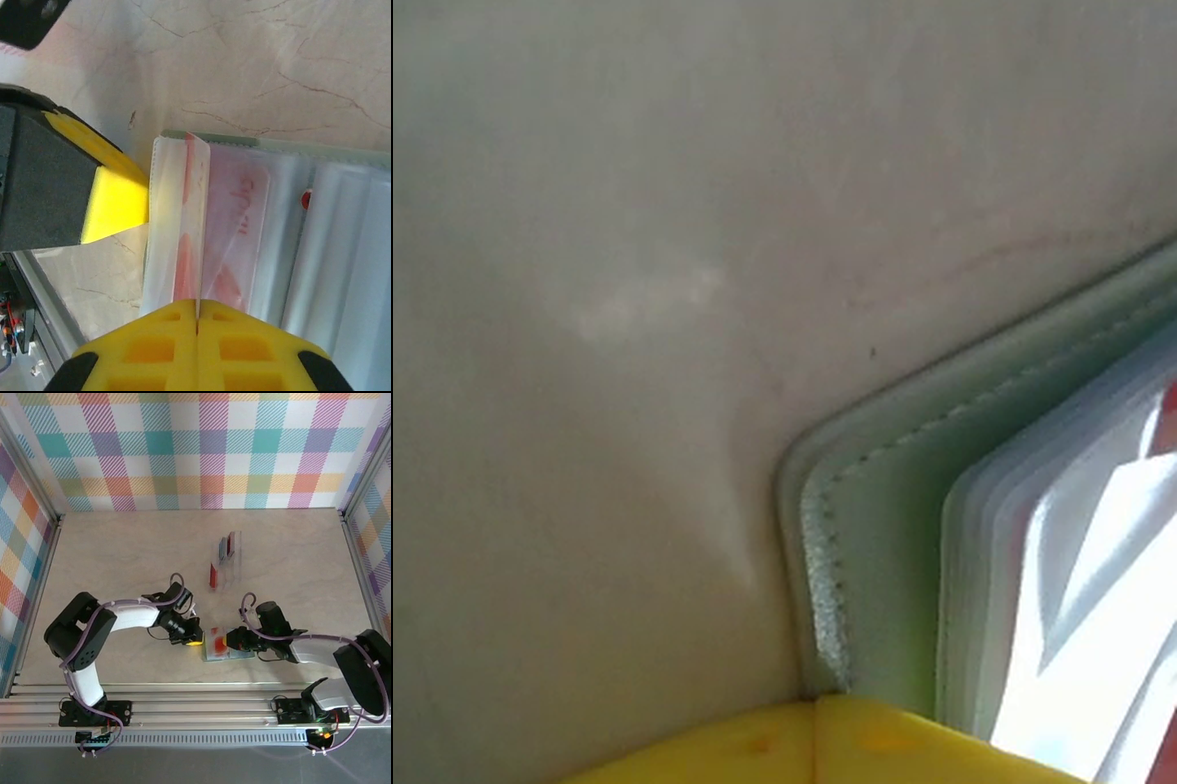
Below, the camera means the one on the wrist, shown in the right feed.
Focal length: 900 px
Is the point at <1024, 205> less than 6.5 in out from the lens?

yes

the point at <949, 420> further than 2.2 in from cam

yes

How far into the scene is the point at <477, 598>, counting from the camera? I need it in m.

~0.06 m

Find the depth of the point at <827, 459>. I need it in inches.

~3 in

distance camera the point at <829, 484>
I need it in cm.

~8 cm

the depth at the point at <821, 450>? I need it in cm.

~8 cm

